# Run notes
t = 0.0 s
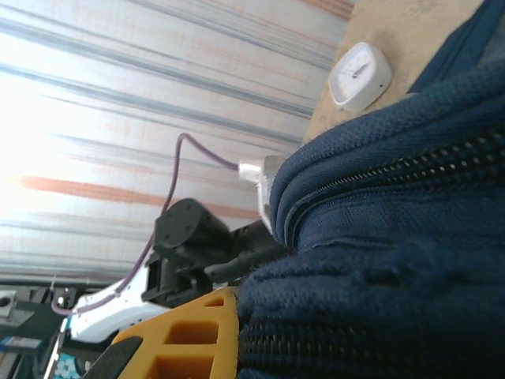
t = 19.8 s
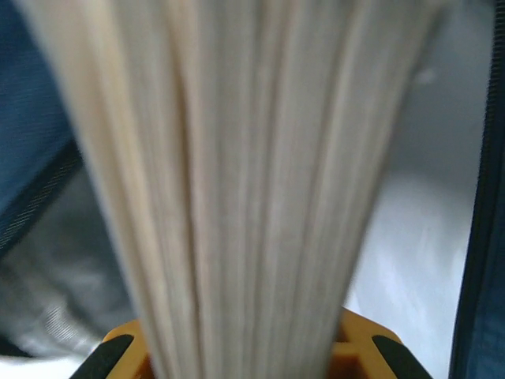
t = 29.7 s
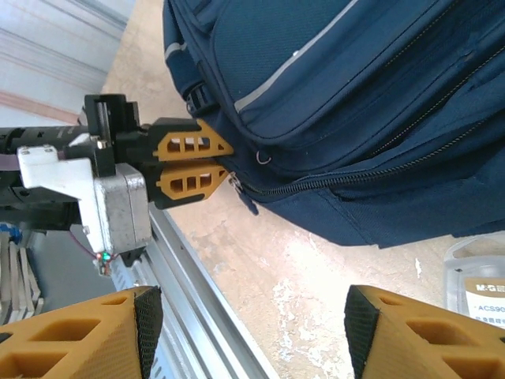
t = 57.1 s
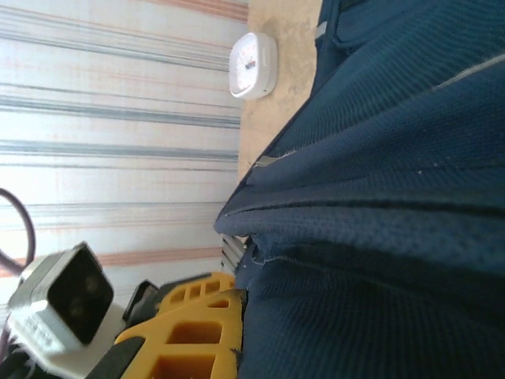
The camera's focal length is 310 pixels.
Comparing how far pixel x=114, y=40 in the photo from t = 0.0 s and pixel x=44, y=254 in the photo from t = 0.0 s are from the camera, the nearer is pixel x=114, y=40 in the photo from t = 0.0 s.
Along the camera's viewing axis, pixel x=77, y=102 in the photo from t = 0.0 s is 61.3 centimeters out.
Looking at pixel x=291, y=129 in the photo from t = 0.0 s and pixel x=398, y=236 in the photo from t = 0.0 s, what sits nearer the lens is pixel x=398, y=236 in the photo from t = 0.0 s.
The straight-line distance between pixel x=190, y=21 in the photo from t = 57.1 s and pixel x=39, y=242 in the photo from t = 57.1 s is 51.4 centimeters.
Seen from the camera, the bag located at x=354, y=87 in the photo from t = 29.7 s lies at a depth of 16.5 centimeters.
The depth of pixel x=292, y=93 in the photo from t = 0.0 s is 70.5 centimeters.
